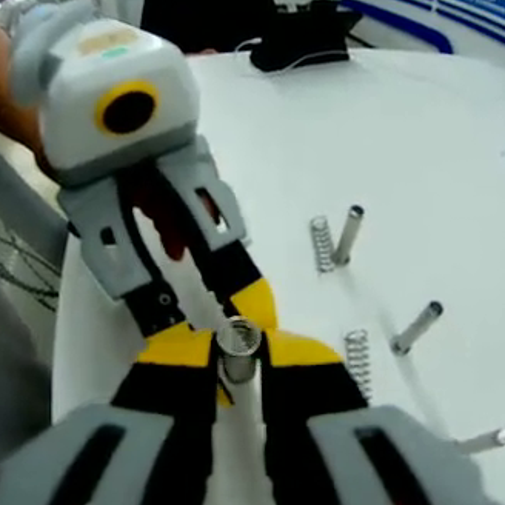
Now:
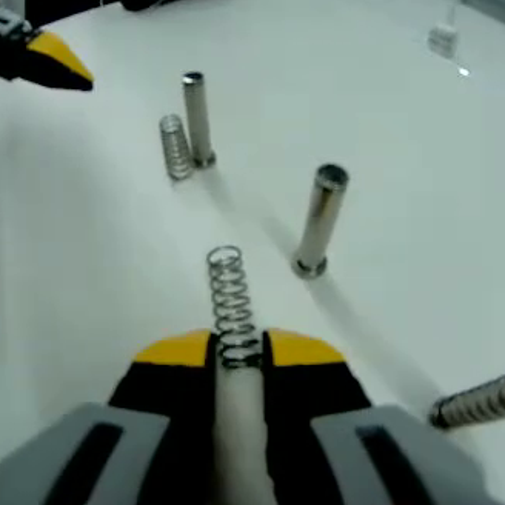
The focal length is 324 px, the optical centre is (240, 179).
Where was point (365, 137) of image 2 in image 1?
[450, 255]
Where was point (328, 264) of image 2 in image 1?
[412, 347]
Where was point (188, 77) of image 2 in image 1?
[353, 209]
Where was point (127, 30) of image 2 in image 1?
[259, 92]
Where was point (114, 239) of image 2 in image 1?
[276, 308]
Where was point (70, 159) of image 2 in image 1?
hidden
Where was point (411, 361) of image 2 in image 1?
[445, 414]
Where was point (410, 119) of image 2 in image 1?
[483, 241]
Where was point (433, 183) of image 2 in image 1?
[487, 299]
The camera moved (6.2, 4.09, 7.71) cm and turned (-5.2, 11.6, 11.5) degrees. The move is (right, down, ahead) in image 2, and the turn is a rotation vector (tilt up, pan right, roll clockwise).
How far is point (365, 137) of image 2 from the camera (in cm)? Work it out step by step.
In image 1: (450, 255)
Lens distortion: too large to triangulate
Depth by eye ≈ 21.3 cm
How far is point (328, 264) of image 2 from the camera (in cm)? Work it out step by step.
In image 1: (412, 347)
Lens distortion: too large to triangulate
Depth by eye ≈ 14.5 cm
